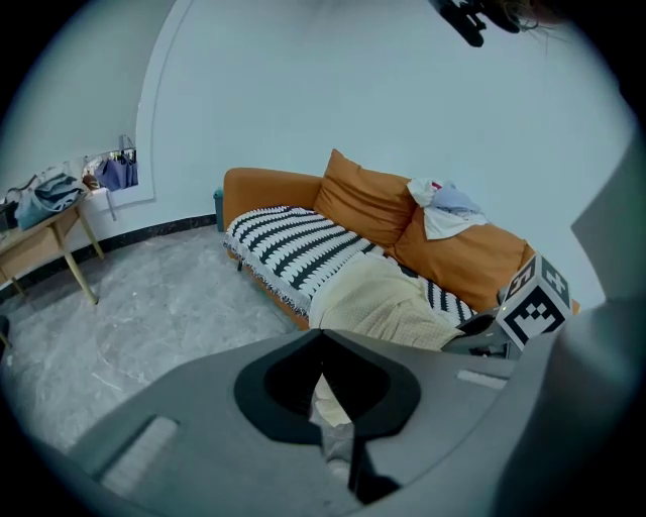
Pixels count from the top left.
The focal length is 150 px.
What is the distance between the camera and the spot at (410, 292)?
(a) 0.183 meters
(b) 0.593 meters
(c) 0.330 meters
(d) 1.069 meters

c

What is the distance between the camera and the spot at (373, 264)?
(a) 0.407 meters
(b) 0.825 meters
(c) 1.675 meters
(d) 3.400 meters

a

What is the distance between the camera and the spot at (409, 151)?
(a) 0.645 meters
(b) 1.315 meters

a

